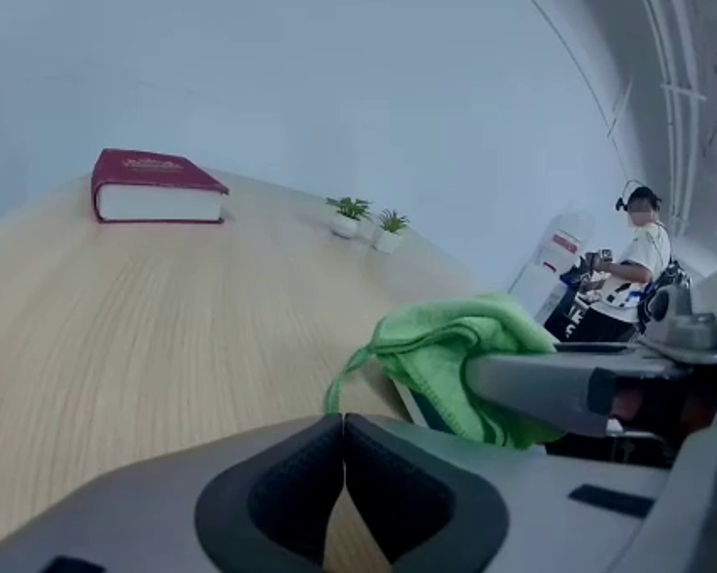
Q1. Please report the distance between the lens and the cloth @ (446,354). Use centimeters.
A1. ~14.1 cm.

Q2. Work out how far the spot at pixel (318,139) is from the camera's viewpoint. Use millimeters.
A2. ~817 mm.

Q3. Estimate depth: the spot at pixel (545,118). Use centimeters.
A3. ~114.8 cm.

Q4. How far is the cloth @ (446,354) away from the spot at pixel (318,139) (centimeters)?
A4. ~89.9 cm.

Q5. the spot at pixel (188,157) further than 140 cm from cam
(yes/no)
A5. No.

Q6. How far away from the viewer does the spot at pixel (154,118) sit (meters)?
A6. ~0.572 m.

